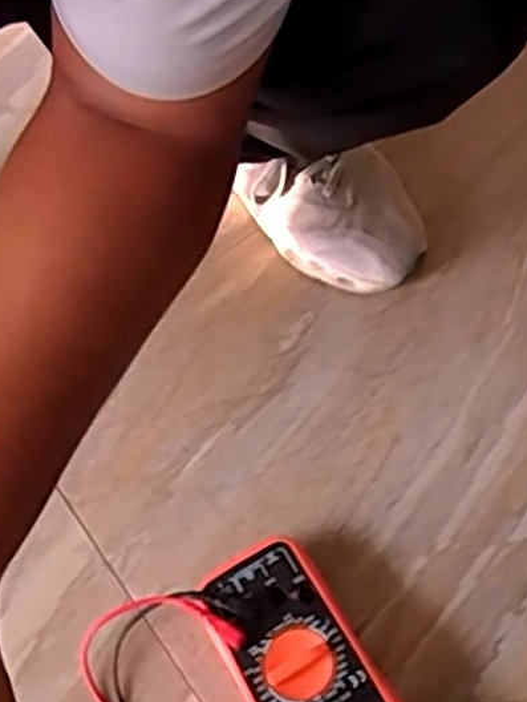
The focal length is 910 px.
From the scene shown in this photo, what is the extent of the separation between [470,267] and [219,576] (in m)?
0.30

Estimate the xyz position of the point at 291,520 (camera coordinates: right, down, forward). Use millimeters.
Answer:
(20, 118, 636)

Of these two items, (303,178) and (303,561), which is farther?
(303,178)

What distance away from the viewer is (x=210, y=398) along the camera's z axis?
2.207ft

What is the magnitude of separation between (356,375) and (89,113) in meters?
0.36

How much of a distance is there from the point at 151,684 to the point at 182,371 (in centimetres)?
21.8

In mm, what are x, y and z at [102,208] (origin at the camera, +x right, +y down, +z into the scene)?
(-60, -53, 343)

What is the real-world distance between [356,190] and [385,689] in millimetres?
341

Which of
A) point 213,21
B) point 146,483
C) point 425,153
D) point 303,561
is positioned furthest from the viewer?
point 425,153

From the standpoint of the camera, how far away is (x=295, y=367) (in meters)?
0.67

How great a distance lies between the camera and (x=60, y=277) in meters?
0.34

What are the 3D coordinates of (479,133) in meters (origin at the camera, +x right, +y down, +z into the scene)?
(0.180, -0.180, 0.745)

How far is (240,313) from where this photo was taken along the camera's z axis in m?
0.69

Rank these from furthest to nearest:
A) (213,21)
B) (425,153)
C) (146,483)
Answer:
(425,153) → (146,483) → (213,21)

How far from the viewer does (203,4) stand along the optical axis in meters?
0.28

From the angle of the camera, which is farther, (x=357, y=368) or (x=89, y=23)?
(x=357, y=368)

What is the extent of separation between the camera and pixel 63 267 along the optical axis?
0.34m

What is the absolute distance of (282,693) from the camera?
55.3 cm

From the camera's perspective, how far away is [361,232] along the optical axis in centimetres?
66.0

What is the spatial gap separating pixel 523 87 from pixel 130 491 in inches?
18.05

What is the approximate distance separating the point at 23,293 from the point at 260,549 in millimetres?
311

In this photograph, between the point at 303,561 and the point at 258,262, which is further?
the point at 258,262

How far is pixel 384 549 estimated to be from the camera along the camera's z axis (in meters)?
0.62
